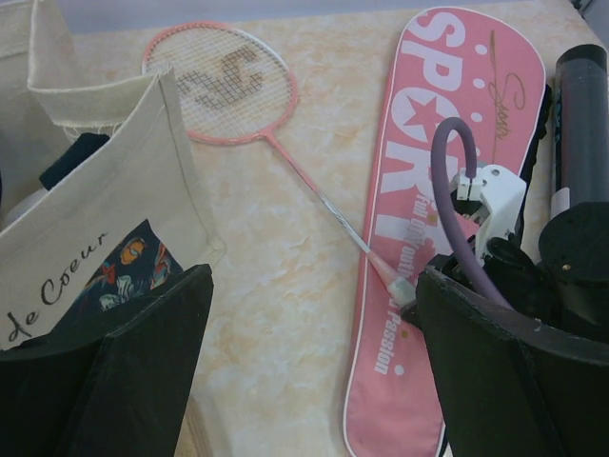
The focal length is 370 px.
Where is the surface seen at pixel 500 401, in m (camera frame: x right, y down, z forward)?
(0.042, 0.038, 0.081)

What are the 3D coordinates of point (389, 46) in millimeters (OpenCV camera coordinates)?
(131, -299, 605)

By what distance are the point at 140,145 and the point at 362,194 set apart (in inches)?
12.47

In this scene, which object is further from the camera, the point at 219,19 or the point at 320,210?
the point at 219,19

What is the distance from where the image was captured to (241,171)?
1.560 ft

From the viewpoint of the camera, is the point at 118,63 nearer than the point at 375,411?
No

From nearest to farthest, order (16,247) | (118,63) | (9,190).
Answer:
(16,247), (9,190), (118,63)

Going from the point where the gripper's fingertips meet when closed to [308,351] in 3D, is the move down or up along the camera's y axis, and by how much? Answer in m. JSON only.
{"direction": "down", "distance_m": 0.111}

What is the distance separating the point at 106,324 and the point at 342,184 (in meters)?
0.415

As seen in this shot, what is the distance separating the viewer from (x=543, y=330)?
85 millimetres

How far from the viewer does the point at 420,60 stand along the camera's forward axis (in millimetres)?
565

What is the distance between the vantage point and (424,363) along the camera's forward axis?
39.3 cm

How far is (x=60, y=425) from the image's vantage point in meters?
0.065

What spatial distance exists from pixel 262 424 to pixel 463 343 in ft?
1.042

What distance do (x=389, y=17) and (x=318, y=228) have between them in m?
0.425

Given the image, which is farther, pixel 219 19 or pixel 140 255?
pixel 219 19

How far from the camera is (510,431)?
77 millimetres

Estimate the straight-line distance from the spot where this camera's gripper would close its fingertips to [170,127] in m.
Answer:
0.152

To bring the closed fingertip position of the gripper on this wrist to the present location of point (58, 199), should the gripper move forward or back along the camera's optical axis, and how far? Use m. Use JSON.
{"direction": "forward", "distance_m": 0.023}

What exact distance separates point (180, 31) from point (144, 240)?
1.370 feet

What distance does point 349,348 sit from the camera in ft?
1.311

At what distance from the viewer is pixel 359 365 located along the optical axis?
37.6 centimetres

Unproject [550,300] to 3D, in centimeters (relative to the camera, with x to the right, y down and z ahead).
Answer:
(17.2, 5.1, 26.2)

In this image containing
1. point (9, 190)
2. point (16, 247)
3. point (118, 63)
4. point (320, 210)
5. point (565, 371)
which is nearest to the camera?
point (565, 371)

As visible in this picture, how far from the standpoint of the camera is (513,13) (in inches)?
26.84

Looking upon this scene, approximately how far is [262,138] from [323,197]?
120 mm

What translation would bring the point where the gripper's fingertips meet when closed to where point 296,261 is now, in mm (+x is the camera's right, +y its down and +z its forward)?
(-16, 19, 285)
